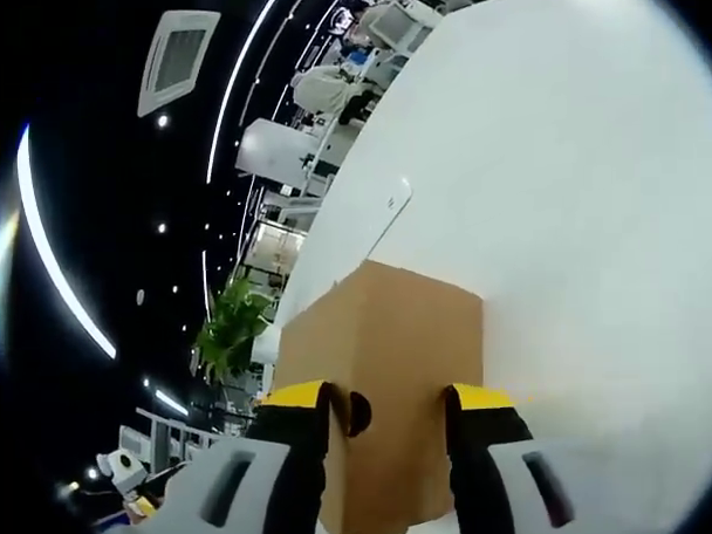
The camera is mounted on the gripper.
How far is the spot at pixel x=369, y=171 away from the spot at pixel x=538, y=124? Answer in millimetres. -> 360 millimetres
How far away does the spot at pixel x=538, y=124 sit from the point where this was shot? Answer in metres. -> 0.193 metres
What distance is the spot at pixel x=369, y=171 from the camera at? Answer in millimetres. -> 503 millimetres
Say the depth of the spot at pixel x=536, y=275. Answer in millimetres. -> 142 millimetres
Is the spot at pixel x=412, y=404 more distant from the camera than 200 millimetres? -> nope
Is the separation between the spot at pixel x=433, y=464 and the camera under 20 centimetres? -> yep
